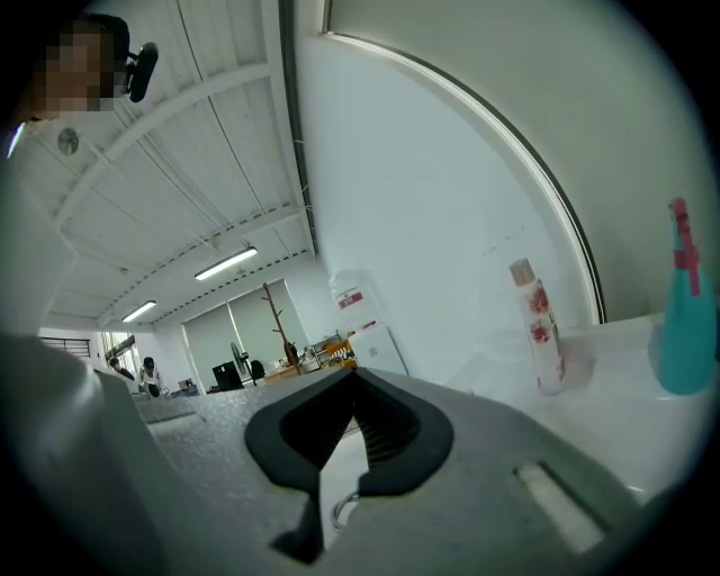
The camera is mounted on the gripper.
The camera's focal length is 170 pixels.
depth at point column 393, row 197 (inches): 22.2
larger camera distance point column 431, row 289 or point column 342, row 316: point column 342, row 316
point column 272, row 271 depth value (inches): 157.7
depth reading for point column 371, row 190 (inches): 26.7
